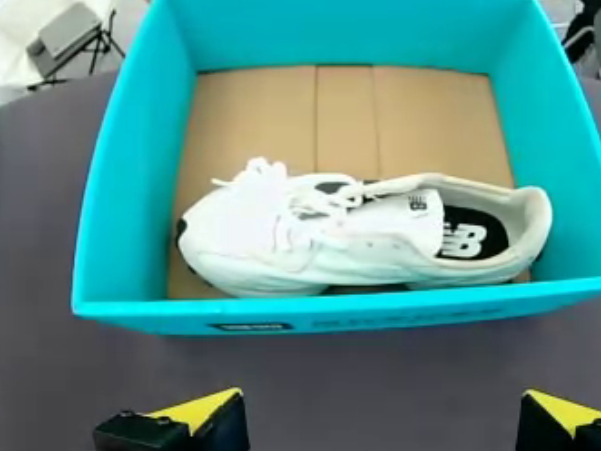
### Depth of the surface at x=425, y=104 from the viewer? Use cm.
39.4

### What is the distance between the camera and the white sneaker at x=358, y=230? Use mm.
251

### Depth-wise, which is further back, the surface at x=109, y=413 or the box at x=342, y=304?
surface at x=109, y=413

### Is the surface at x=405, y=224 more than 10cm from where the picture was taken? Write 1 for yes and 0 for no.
1

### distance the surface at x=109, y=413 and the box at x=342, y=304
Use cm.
28.2

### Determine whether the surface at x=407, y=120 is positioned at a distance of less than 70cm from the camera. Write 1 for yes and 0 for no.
1

